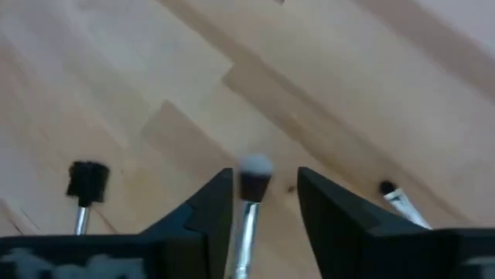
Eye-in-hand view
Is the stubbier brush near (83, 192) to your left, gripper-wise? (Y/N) Y.
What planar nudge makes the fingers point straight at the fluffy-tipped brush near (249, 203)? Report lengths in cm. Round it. It needs 1 cm left and 3 cm down.
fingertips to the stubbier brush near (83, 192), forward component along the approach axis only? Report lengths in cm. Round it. 5 cm or so.
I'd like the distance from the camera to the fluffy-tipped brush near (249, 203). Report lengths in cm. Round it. Roughly 15 cm.
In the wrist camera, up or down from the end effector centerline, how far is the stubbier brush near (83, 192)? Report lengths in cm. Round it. 4 cm down.
